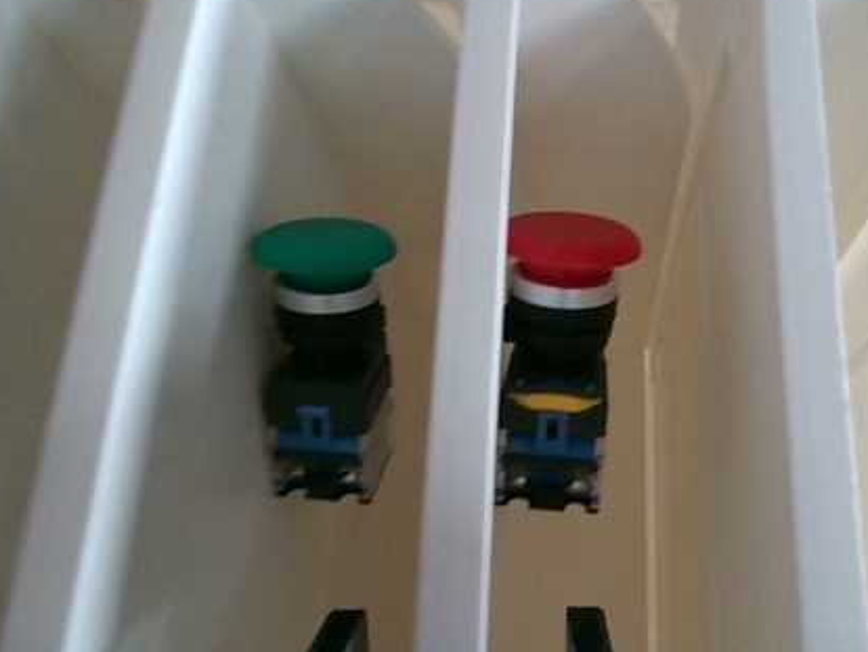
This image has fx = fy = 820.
[request] Tap the green-capped button at (319, 254) on its side nearest the red-capped button at (562, 248). Does it scoot left or right as the camera sees it?
[reply] left
[request] Suppose a robot labels objects in order along a horizontal pass, and the green-capped button at (319, 254) gets an earlier label than the red-capped button at (562, 248). Did it start at the left or right?
[reply] left
